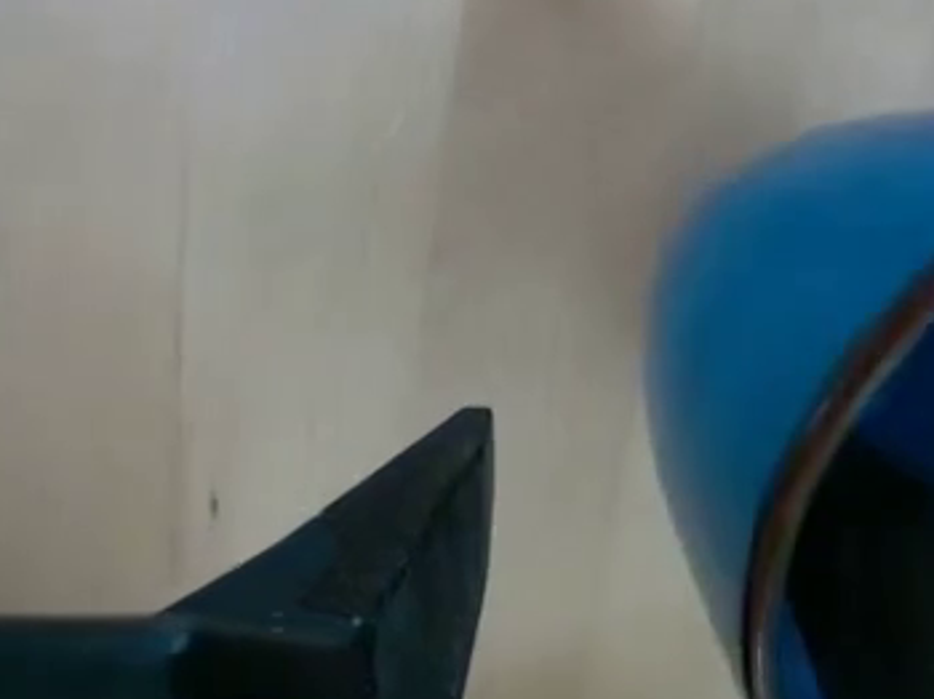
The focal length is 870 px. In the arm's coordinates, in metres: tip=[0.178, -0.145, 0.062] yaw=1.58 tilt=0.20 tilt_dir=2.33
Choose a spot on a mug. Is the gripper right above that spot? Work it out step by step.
Mug: pixel (900, 585)
Where the gripper would land: (548, 311)
Gap right in the image ~ 0.014 m
Gap up in the image ~ 0.002 m
Image right, in the arm's axes = (cos(yaw), sin(yaw)) = (cos(1.58), sin(1.58)) = (-0.009, 1.000)
Image up, in the arm's axes = (-sin(yaw), cos(yaw)) = (-1.000, -0.009)
Move = gap right * image right + gap up * image up = 0.014 * (-0.009, 1.000) + 0.002 * (-1.000, -0.009) = (-0.002, 0.014) m
Goal = tip + move = (0.178, -0.145) + (-0.002, 0.014) = (0.176, -0.131) m
Distance to move = sqrt((-0.002)**2 + 0.014**2) = 0.014 m
Lined up (within 0.02 m)? 0.014 < 0.02, so yes
